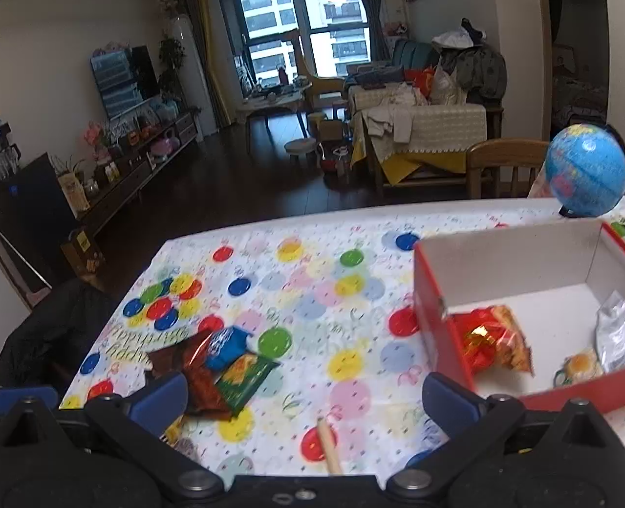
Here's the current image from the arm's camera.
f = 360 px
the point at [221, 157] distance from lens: 145in.
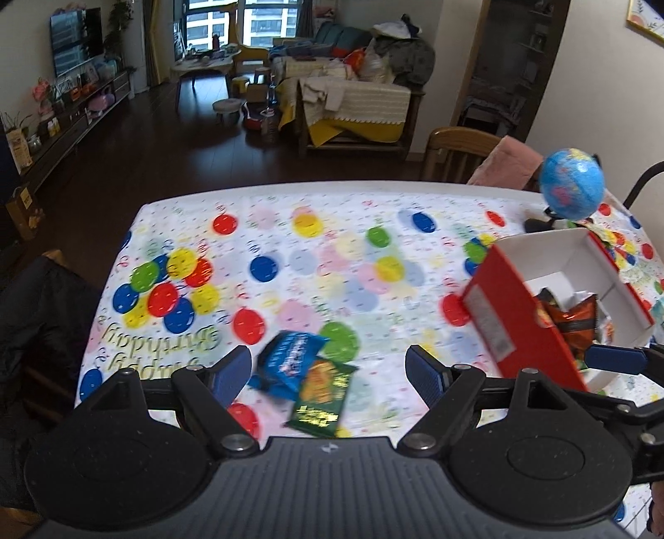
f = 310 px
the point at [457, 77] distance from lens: 69in.
